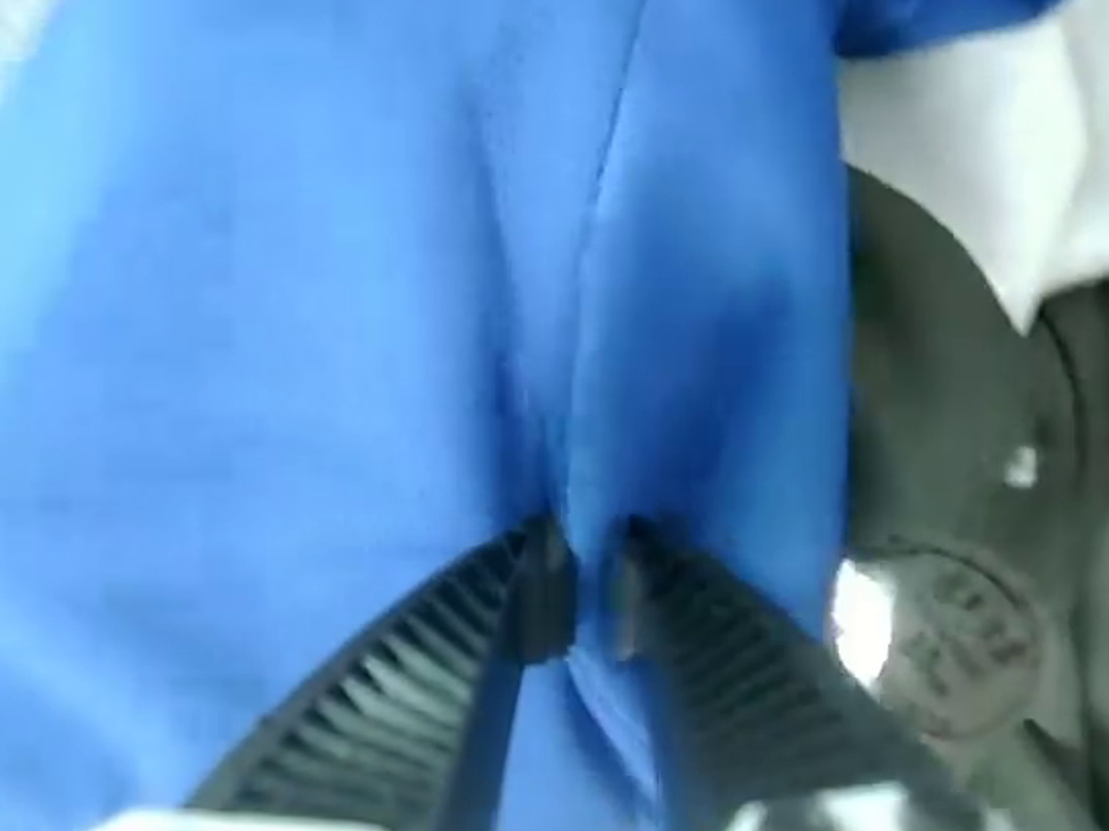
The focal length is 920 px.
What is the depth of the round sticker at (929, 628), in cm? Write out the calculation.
Real size ~ 3.1 cm
Endpoints: (847, 563), (1026, 704)
Size in the image = sqrt((1026 - 847)**2 + (704 - 563)**2) = 228 px
Depth = focal length * real size / size in the image = 920 * 3.1 / 228 = 12.5 cm
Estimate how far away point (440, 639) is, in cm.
10.1
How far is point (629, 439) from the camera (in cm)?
12.2
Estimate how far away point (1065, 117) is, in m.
0.126
